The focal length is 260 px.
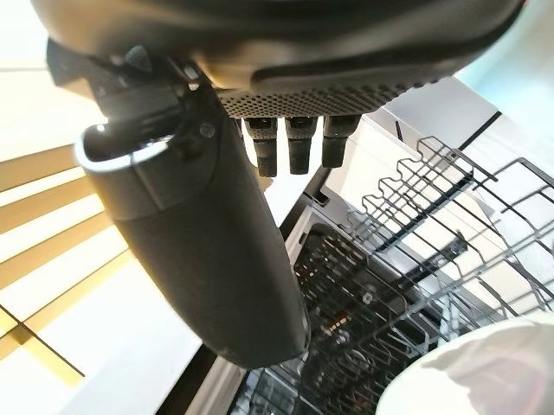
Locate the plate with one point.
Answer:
(485, 373)

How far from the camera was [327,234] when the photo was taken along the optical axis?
1.632 ft

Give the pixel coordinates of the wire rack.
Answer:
(432, 225)

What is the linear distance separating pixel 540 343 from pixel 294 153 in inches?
8.67

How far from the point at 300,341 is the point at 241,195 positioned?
0.058 metres

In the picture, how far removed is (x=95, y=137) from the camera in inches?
2.02

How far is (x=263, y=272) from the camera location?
0.068 m

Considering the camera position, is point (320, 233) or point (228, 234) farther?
point (320, 233)

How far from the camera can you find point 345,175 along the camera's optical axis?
2.170 feet

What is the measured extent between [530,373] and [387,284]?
322 millimetres

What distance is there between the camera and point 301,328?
89 millimetres

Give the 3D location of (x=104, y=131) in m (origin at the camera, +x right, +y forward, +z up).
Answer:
(-0.034, 0.051, 0.016)

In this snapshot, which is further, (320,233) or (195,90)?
(320,233)

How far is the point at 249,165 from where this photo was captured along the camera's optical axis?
0.064 metres

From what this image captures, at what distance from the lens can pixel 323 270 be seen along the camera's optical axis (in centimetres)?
51.3

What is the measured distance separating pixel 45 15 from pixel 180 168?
0.035 meters

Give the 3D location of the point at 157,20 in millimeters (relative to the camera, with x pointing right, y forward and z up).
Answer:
(-19, 43, 32)

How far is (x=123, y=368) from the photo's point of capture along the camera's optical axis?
0.497 ft
